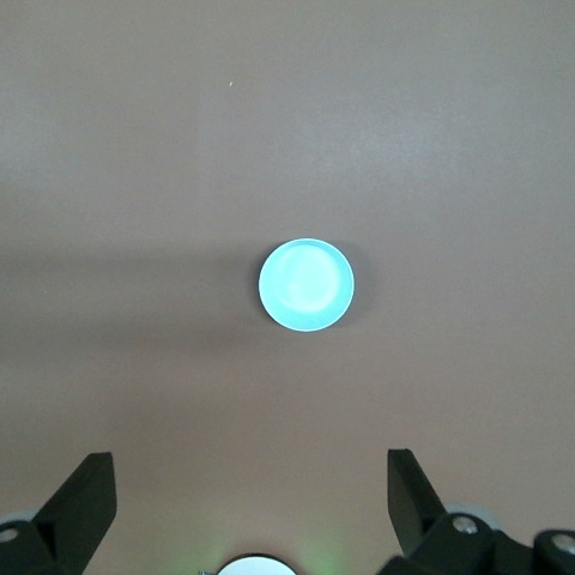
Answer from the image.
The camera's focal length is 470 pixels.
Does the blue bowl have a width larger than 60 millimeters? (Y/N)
Y
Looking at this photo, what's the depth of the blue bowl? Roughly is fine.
Around 614 millimeters.
